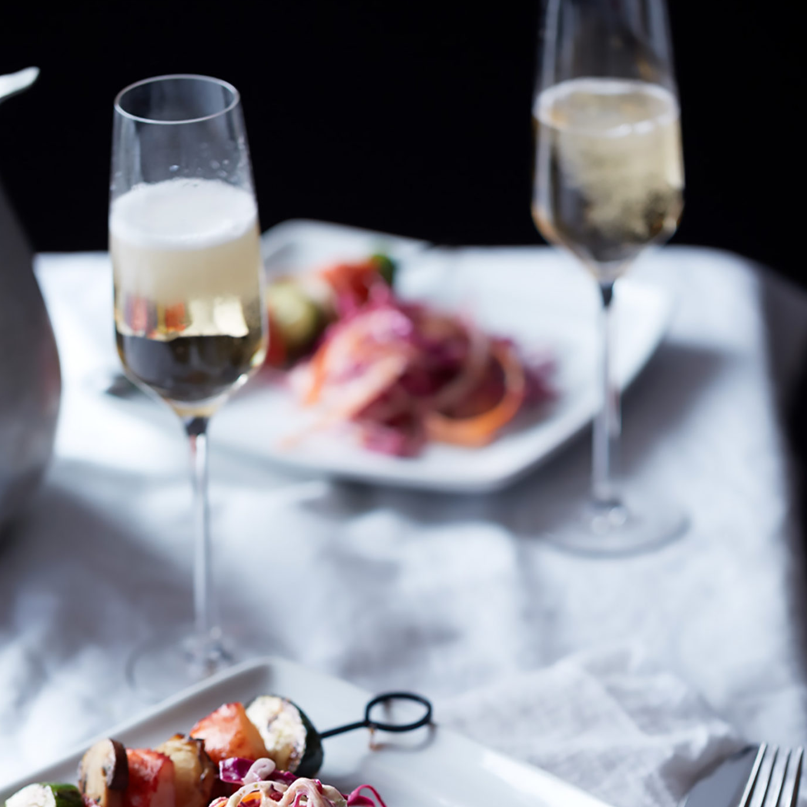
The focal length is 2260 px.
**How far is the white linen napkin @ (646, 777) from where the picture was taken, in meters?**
about 0.843 m

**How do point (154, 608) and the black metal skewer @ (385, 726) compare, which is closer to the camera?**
the black metal skewer @ (385, 726)

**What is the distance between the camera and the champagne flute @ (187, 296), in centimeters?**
about 87.6 cm

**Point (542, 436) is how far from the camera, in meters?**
about 1.110 m

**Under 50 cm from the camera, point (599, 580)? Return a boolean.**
false

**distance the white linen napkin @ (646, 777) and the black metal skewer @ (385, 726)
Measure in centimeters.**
about 9.9 cm

